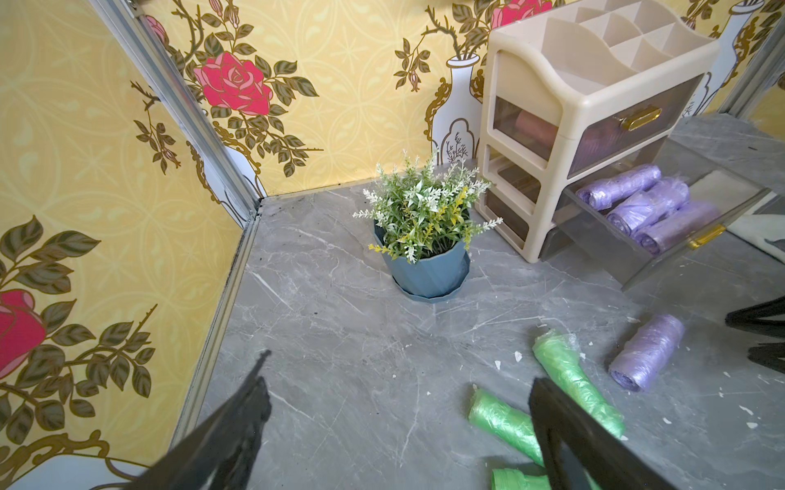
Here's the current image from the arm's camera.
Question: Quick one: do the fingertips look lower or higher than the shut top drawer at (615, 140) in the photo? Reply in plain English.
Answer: In the photo, the fingertips appear lower than the shut top drawer at (615, 140).

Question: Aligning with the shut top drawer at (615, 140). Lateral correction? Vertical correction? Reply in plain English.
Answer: Move the gripper 26.4 centimeters right and 3.7 centimeters up.

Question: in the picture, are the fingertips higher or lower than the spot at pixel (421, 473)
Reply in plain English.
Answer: The fingertips are higher in the picture.

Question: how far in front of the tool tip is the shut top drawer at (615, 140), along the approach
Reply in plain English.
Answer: The shut top drawer at (615, 140) is 27.8 centimeters ahead.

